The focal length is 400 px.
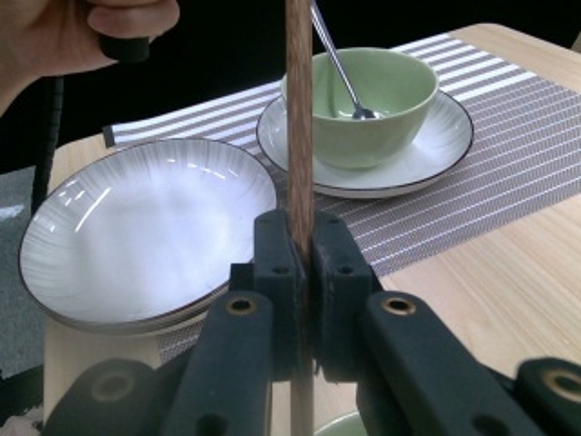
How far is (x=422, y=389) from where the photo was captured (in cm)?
5.4

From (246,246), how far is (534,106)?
32.9 cm

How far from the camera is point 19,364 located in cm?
96.1

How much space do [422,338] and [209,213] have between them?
26.1 centimetres

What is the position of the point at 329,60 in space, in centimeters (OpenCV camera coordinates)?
(3.5, -14.3, 36.3)

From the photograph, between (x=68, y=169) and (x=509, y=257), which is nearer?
(x=509, y=257)

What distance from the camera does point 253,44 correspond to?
1.272m

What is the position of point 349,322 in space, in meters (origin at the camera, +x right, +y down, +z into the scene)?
(0.012, 0.021, 0.080)

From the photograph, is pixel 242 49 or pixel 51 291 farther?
pixel 242 49

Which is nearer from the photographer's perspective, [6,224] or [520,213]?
[520,213]

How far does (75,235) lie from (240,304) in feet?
0.850

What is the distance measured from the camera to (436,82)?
0.994 ft

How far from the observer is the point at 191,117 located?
1.447 ft

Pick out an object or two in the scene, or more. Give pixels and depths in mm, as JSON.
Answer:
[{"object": "white saucer", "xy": [431, 149], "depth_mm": 357}, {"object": "metal spoon", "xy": [340, 68], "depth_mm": 356}, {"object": "green bowl", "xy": [373, 95], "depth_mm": 368}]

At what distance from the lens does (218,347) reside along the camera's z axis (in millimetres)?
61

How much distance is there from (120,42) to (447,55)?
17.07 inches

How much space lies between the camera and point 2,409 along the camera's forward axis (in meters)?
0.363

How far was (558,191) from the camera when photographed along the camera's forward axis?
31.9 cm
